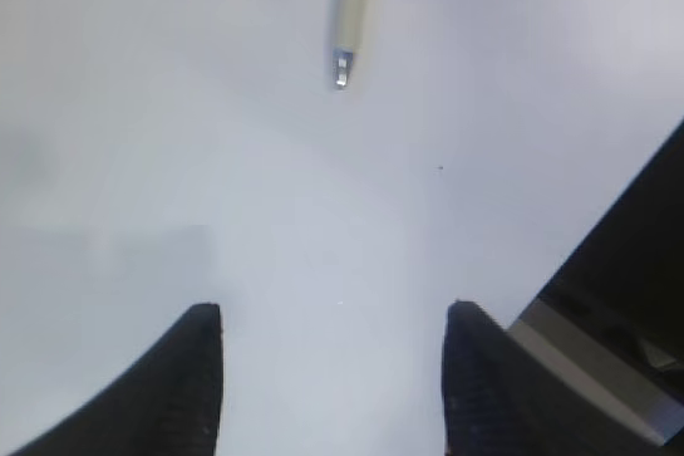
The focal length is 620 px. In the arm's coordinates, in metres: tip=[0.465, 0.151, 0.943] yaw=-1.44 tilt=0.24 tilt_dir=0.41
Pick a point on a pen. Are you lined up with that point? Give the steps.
Pen: at (349, 35)
Going straight down, the gripper lands at: (353, 205)
Gap right in the picture ≈ -0.002 m
Gap up in the picture ≈ 0.074 m
Picture right, in the arm's axes = (cos(yaw), sin(yaw)) = (cos(-1.44), sin(-1.44)) = (0.130, -0.991)
Picture up, in the arm's axes = (-sin(yaw), cos(yaw)) = (0.991, 0.130)
Move = gap right * picture right + gap up * picture up = -0.002 * (0.130, -0.991) + 0.074 * (0.991, 0.130) = (0.073, 0.012) m
Target = tip + move = (0.465, 0.151) + (0.073, 0.012) = (0.538, 0.163) m
Distance to move = sqrt(0.073^2 + 0.012^2) = 0.074 m
Lined up (within 0.02 m)? 0.074 >= 0.02, so no
